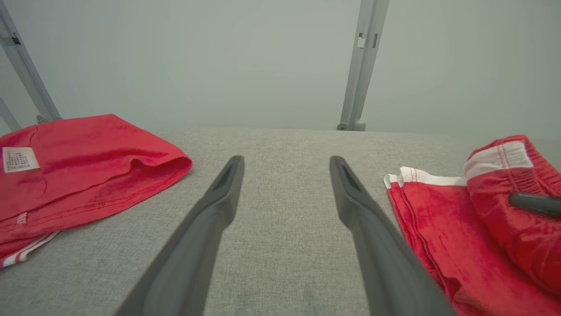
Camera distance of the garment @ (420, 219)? 20.7 cm
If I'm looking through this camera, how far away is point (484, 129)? 71.5 cm
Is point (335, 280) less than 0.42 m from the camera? Yes
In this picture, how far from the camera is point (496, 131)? 71.6 cm
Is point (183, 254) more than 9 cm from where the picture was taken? No
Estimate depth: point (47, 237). 19.8 cm
